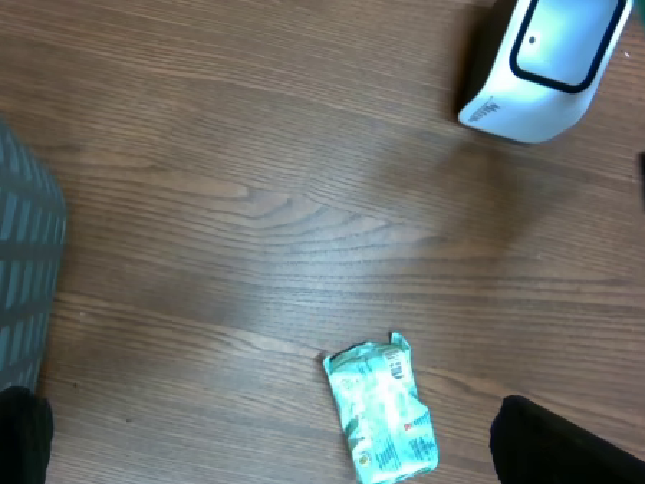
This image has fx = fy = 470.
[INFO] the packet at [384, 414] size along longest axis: 113 mm
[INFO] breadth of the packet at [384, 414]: 67 mm
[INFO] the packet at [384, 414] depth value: 385 mm
